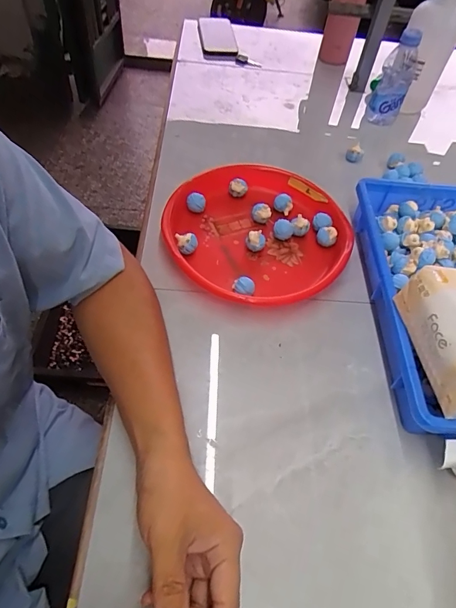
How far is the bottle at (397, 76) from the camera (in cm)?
74.5
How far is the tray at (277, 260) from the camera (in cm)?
57.1
